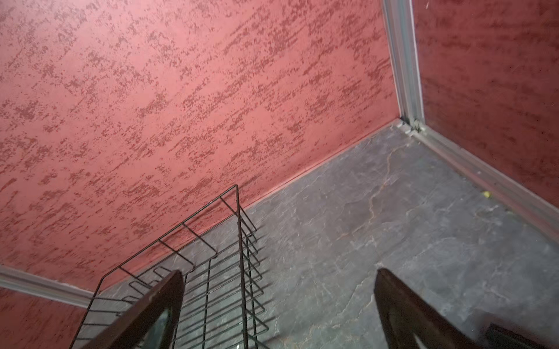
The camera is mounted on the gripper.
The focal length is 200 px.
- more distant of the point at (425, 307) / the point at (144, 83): point at (144, 83)
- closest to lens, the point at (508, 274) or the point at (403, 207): point at (508, 274)
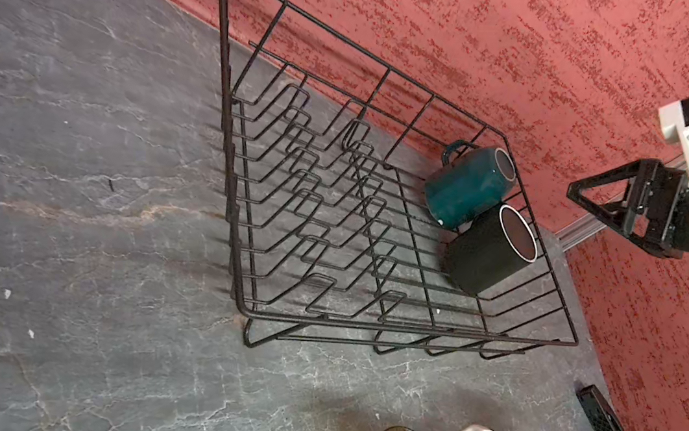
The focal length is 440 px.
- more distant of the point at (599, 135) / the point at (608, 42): point at (599, 135)
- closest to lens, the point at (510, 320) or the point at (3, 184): point at (3, 184)
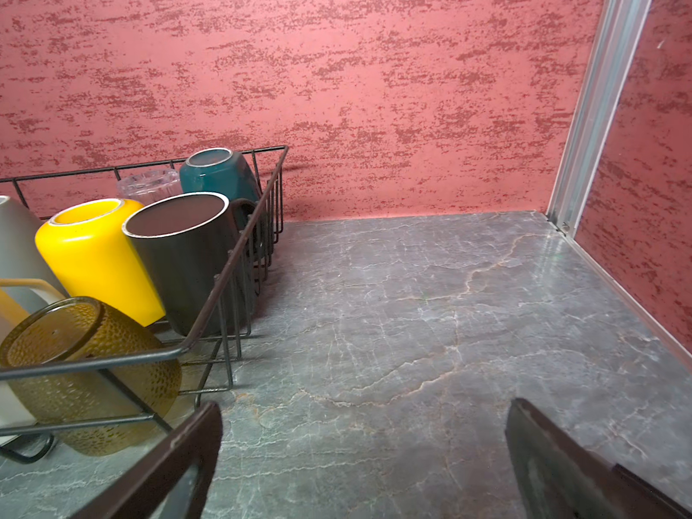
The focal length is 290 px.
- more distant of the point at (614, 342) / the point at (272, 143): point at (272, 143)
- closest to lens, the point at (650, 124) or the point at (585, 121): point at (650, 124)
